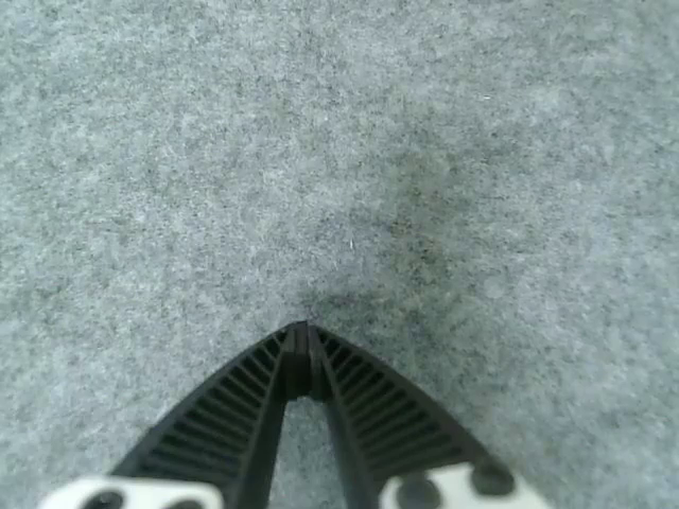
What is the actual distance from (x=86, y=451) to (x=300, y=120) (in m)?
0.10

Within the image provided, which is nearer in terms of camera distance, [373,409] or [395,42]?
[373,409]

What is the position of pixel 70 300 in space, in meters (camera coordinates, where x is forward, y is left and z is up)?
(0.120, 0.064, -0.013)

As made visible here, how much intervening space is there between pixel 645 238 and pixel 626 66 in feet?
0.18

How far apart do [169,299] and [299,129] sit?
0.189ft

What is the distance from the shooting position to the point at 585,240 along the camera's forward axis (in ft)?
0.47

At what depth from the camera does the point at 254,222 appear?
0.423 ft

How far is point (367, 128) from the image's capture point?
13.7cm

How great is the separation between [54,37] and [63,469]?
0.373ft

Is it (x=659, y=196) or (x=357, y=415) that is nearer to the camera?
(x=357, y=415)

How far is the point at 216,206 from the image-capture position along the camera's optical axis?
5.05 inches

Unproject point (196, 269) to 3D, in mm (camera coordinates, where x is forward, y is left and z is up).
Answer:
(125, 34, -5)

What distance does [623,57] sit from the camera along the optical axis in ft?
0.50

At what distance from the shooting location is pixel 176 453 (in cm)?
8.2

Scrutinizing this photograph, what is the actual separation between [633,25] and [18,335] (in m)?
0.20

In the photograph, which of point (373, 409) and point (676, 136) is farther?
point (676, 136)

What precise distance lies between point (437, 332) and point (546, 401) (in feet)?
0.12

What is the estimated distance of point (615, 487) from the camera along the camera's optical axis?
0.13m

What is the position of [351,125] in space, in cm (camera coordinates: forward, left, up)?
(13.7, -0.6, 3.5)

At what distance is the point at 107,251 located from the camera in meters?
0.12

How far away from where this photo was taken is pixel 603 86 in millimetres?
150
